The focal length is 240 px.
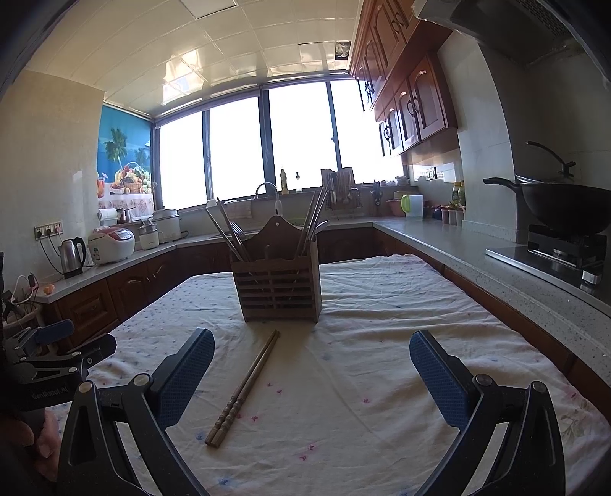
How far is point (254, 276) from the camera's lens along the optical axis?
39.9cm

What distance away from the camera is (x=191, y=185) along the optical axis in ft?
7.167

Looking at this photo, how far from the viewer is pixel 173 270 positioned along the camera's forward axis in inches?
59.63

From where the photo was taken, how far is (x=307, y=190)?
204.0 centimetres

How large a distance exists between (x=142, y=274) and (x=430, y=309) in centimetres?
148.5

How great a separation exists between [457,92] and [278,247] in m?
1.003

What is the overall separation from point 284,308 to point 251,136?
2.197 metres

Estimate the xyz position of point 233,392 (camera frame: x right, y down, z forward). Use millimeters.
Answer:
(-91, 155, 237)

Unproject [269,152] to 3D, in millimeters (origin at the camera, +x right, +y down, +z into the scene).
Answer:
(-400, -1061, 2072)

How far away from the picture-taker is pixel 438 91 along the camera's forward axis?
2.379 feet

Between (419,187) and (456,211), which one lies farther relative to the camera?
(419,187)

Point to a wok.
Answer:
[565,208]

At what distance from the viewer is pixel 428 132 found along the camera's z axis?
0.957 meters

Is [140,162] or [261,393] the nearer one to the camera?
[261,393]

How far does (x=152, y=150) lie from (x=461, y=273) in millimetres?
2958

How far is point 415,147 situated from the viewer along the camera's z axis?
1228mm

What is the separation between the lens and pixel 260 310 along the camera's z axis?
0.416 m

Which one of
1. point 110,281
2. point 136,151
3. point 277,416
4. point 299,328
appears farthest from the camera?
point 136,151
